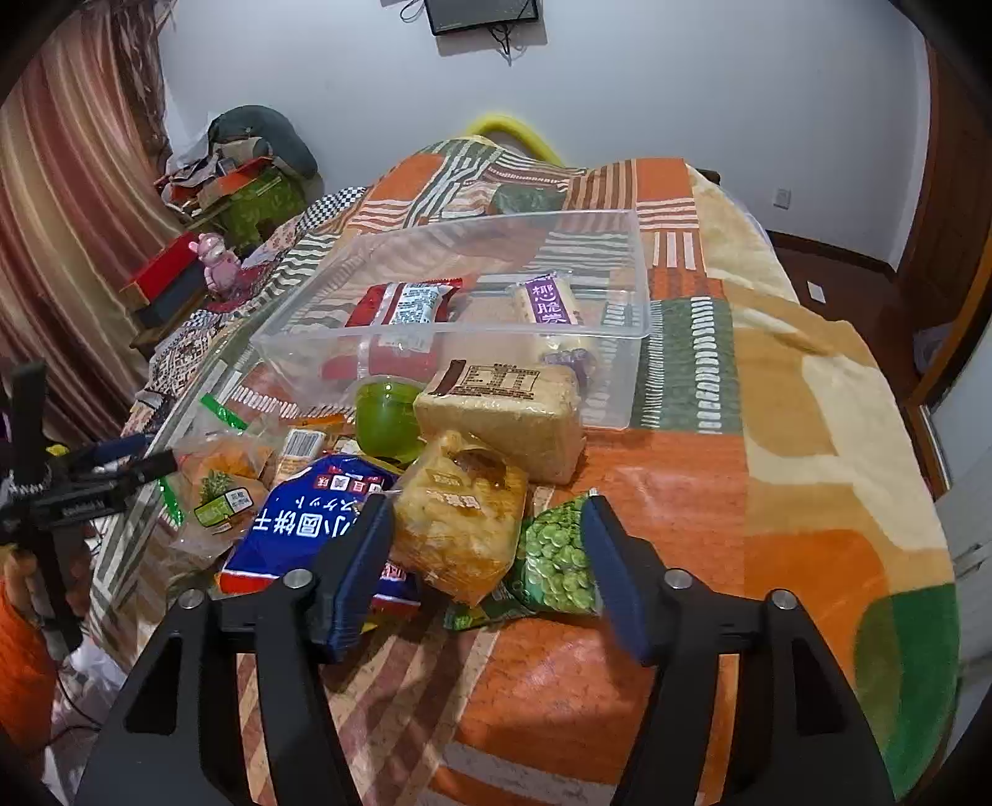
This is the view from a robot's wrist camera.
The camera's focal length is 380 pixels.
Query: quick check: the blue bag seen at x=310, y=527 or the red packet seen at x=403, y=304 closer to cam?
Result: the blue bag
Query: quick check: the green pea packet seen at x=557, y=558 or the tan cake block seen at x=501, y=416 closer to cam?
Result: the green pea packet
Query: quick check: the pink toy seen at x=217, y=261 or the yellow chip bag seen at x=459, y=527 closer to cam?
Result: the yellow chip bag
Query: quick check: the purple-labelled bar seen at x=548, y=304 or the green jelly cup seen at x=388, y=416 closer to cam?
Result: the green jelly cup
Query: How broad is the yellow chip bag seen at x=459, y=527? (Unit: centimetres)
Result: 4.9 cm
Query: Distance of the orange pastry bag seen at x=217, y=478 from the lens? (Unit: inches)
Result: 6.4 in
